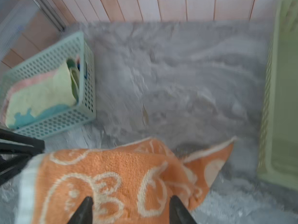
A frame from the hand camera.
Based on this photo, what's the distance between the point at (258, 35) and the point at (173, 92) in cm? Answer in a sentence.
The point at (258, 35) and the point at (173, 92) sit about 21.1 cm from each other.
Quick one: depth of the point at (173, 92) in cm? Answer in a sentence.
From the viewpoint of this photo, the point at (173, 92) is 38.1 cm away.
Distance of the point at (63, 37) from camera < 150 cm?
Yep.
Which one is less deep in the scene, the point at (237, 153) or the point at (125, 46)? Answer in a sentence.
Comparing how far the point at (237, 153) and the point at (125, 46) are from the camera, the nearer is the point at (237, 153).
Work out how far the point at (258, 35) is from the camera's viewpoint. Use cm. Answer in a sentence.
The point at (258, 35) has a depth from the camera of 37.8 cm.
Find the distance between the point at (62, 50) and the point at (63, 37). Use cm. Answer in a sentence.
Measured in 3D, the distance from the point at (62, 50) to the point at (63, 37) is 19.4 cm.
